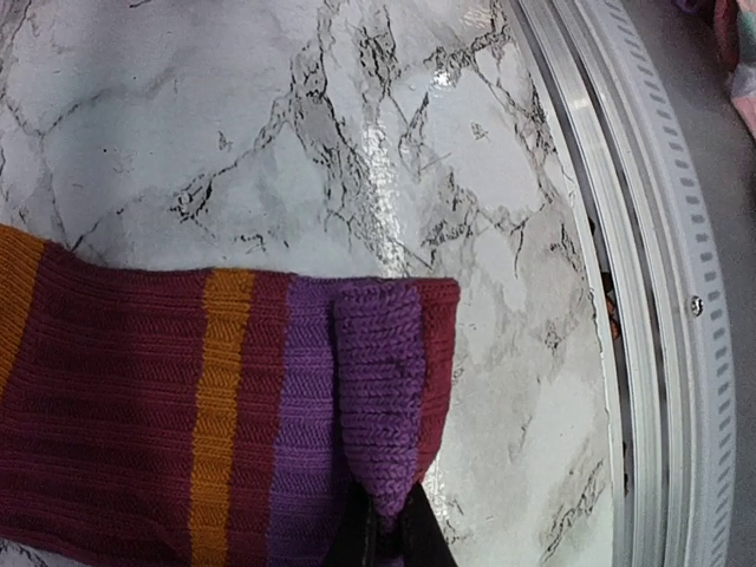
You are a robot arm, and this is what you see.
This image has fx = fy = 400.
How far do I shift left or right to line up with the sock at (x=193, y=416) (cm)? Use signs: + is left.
+4.5

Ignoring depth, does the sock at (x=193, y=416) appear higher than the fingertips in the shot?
yes

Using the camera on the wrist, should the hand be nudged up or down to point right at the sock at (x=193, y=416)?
up

